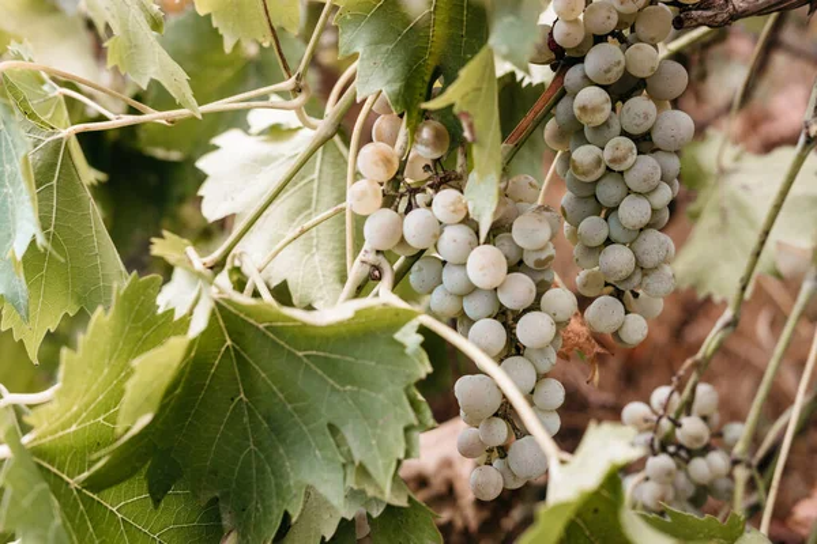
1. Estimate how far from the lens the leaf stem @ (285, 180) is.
around 40.8 cm
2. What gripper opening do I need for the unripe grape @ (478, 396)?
around 1.5 cm
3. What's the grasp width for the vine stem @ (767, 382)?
around 0.5 cm
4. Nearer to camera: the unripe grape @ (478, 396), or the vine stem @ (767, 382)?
the unripe grape
